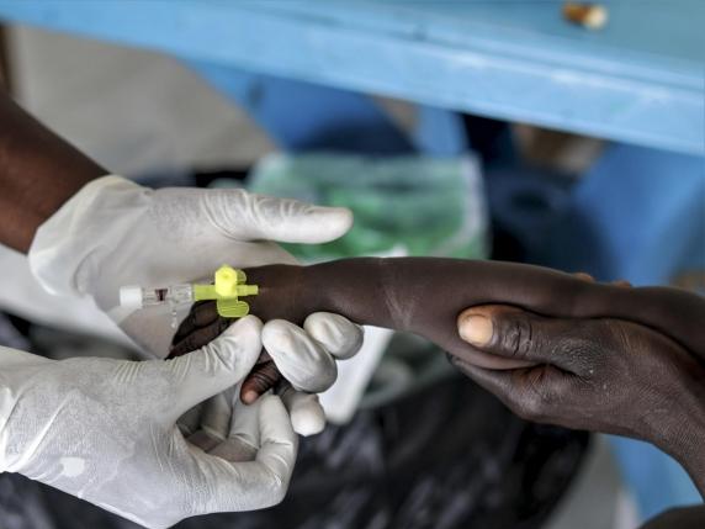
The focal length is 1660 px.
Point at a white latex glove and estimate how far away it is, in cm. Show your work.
Pixel: (184, 254)
Edge pixels: (46, 222), (359, 328)
Size in the image = √((359 - 46)² + (328 - 222)²) = 330 px
Actual size ≈ 15.6 cm
Depth = focal length × actual size / size in the image = 1660 × 15.6 / 330 = 78.5 cm
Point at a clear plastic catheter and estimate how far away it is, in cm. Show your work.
Pixel: (196, 292)
Edge pixels: (120, 299), (259, 290)
Size in the image = √((259 - 120)² + (299 - 290)²) = 139 px
Actual size ≈ 6.3 cm
Depth = focal length × actual size / size in the image = 1660 × 6.3 / 139 = 75.2 cm
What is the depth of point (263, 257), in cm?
78.2
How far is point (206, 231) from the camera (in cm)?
77.8
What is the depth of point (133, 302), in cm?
77.1
